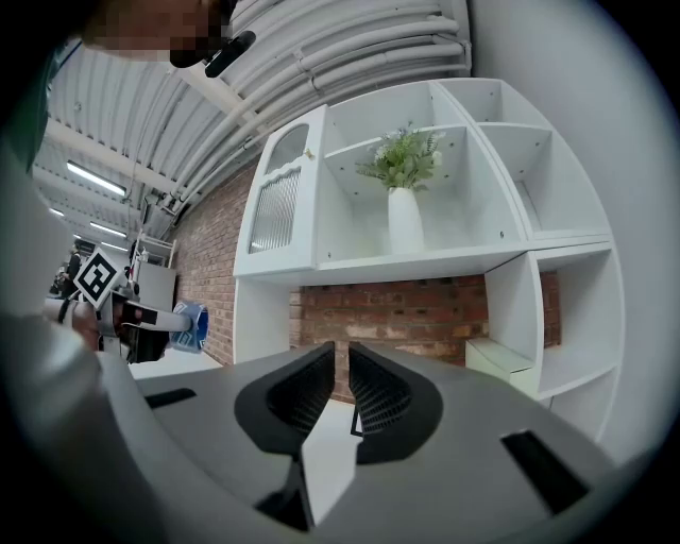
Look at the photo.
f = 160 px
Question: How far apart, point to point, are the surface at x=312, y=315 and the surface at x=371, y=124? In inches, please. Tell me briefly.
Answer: Around 33.6 inches, point to point.

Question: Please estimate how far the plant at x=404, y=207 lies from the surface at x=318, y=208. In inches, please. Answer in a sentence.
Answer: That's roughly 7.9 inches.

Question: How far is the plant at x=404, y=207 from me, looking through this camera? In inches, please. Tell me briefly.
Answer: About 13.5 inches.

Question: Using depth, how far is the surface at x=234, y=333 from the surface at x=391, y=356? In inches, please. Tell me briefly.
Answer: 20.0 inches or so.

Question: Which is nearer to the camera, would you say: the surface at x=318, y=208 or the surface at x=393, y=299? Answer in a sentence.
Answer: It looks like the surface at x=318, y=208 is nearer.

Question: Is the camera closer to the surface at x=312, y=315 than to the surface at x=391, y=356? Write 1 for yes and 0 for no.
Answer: 0

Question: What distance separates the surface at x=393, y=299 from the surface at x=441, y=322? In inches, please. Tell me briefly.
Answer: About 7.3 inches.

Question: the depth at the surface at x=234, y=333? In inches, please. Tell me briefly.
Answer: Somewhere near 16.3 inches.

